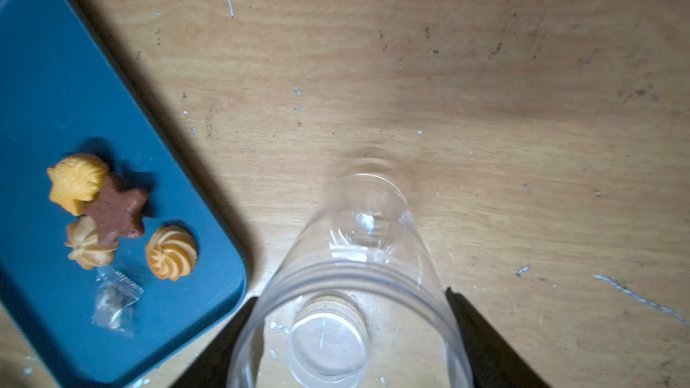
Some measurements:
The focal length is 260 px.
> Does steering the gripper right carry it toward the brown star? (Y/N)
N
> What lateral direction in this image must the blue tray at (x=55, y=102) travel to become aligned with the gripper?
right
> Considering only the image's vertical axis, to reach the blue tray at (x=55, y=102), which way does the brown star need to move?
up
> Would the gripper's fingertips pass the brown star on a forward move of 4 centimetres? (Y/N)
N
